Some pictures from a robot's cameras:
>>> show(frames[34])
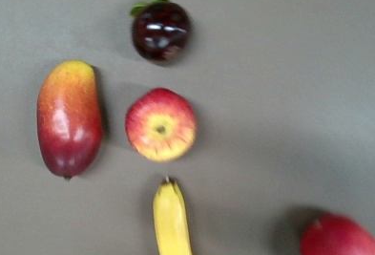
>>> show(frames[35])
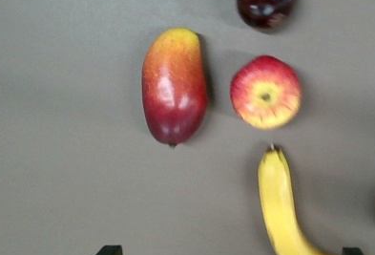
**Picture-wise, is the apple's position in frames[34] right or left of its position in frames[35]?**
left

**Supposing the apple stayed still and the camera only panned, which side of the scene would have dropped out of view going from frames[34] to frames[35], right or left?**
right

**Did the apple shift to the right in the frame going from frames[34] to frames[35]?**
yes

